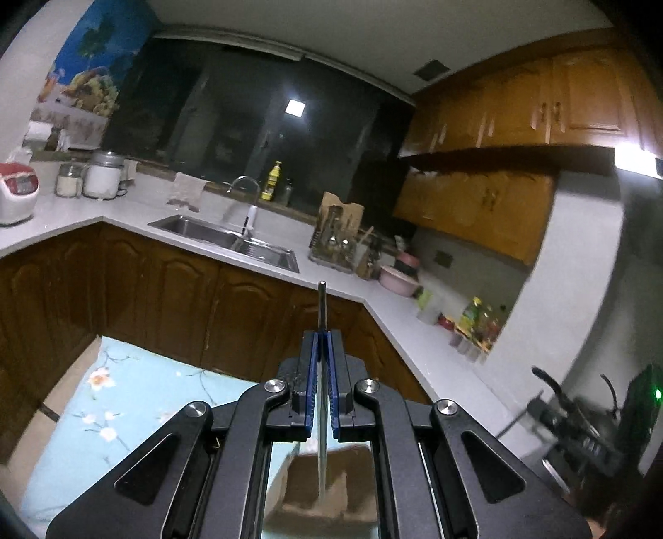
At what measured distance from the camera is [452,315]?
1331mm

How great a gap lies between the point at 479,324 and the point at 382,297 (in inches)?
22.43

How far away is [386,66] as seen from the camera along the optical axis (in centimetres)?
134.3

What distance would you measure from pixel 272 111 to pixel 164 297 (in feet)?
4.69

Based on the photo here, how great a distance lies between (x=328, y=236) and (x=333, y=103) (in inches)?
41.30

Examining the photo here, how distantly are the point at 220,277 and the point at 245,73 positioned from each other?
154.6 cm

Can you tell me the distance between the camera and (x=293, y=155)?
5.485ft

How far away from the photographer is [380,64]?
134.3cm

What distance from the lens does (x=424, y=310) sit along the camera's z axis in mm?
1215

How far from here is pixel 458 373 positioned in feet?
2.57

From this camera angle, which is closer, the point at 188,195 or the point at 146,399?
the point at 146,399

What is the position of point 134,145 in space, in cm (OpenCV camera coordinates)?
(-142.6, -97.5, 140.6)

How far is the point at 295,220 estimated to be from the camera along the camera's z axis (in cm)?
165.1

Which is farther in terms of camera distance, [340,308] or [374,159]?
[374,159]

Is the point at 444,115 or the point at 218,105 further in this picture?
the point at 218,105

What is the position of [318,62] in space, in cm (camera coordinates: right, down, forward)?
(-1.1, -160.0, 147.1)

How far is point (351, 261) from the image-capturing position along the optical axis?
1.67 metres

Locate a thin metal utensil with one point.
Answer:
(322, 309)
